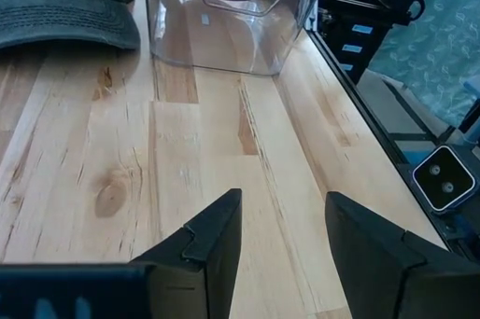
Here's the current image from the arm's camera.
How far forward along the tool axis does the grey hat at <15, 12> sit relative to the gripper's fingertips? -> 0.169 metres.
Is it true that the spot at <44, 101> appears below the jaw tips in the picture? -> No.
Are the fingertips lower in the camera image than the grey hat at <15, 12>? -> Yes.
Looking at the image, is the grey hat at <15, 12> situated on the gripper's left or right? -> I'd say left.
